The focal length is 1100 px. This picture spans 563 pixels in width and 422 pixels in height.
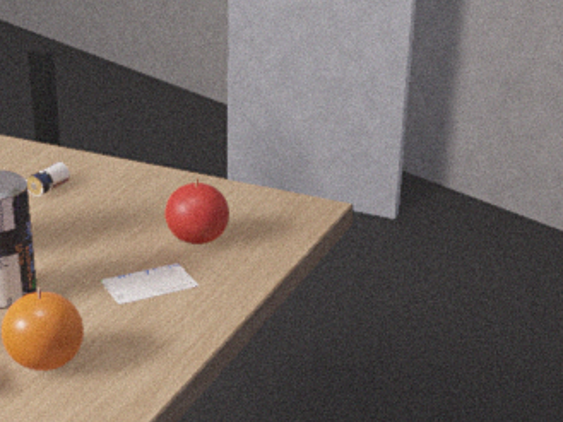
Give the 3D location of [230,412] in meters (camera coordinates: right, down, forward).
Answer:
(-0.118, 0.463, 2.497)

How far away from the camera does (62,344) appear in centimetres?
93.1

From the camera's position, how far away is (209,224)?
1160 mm

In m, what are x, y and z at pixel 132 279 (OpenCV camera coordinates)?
(-0.152, 0.070, 1.115)

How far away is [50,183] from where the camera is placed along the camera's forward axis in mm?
1297

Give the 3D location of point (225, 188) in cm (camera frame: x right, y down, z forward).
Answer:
(-6.9, -2.7, 133.0)

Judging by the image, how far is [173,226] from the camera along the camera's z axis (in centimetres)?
116.7

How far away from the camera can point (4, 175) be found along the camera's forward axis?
1045mm

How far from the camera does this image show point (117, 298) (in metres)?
1.079

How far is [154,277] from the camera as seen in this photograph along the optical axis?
1120 mm

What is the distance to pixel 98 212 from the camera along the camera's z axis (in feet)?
4.134

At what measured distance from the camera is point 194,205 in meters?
1.155
